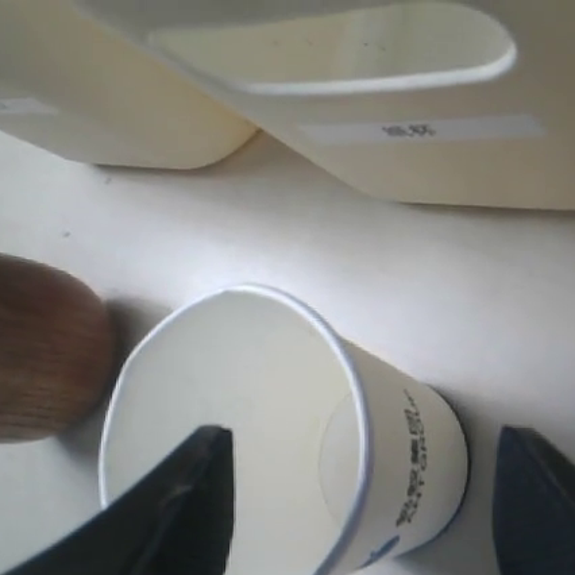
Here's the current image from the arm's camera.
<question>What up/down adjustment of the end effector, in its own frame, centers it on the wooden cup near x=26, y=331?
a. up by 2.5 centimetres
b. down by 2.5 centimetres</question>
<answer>b. down by 2.5 centimetres</answer>
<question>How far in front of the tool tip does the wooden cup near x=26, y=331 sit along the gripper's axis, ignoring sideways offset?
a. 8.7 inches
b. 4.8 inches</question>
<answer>b. 4.8 inches</answer>
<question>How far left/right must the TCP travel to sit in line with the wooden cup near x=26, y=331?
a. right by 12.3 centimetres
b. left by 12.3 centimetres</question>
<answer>b. left by 12.3 centimetres</answer>
